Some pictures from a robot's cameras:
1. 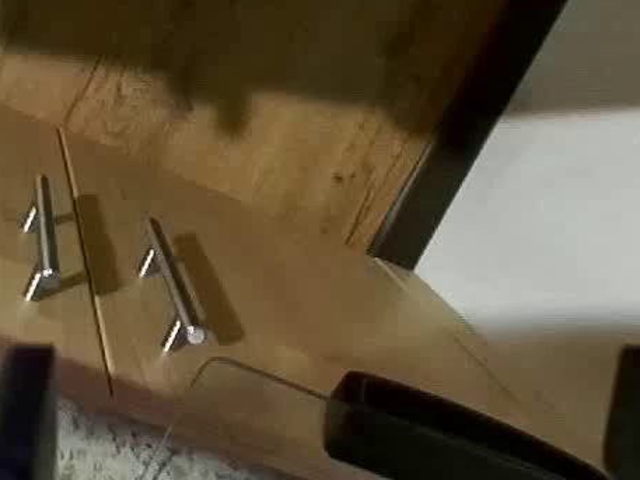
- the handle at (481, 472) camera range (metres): 0.513
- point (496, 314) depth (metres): 1.101
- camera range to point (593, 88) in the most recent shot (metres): 1.126
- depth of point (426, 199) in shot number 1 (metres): 1.328
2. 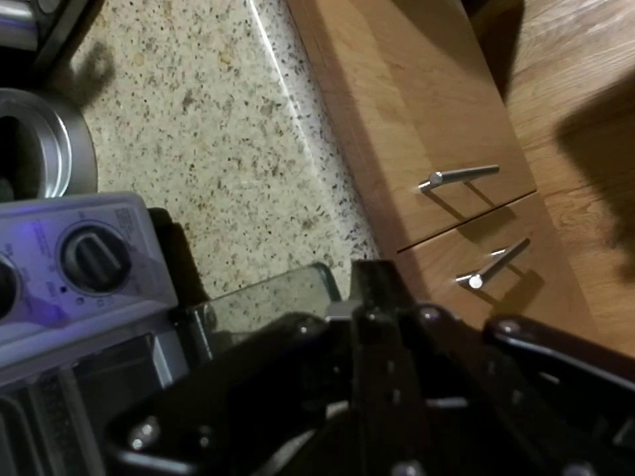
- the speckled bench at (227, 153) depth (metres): 0.302
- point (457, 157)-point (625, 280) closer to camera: point (457, 157)
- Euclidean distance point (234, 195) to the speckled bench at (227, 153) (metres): 0.027
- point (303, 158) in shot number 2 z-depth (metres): 0.273
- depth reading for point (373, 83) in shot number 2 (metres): 0.438
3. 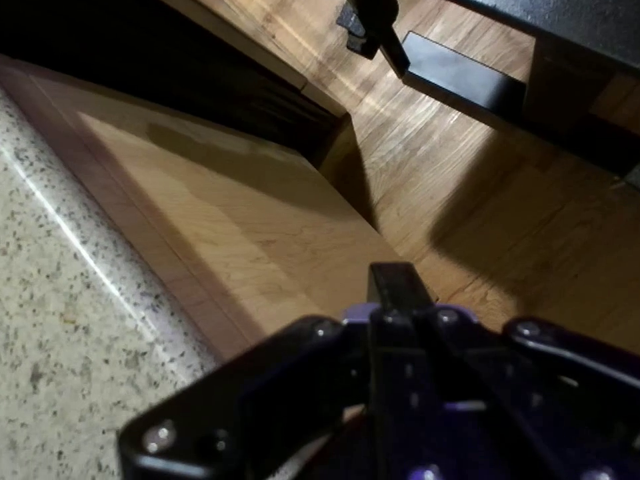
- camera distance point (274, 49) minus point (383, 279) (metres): 0.961
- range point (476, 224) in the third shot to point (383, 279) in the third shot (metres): 0.869
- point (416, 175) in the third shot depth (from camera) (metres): 1.010
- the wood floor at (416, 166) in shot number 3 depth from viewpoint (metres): 1.009
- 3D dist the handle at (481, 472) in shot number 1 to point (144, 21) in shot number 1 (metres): 0.797
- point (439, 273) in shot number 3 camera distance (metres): 1.004
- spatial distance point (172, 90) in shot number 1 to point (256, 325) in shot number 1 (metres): 0.539
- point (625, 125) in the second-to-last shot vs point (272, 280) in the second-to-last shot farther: point (625, 125) in the second-to-last shot
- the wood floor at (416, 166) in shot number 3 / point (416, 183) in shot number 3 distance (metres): 0.035
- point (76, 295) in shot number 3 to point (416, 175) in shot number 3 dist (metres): 0.845
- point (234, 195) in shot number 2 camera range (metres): 0.303
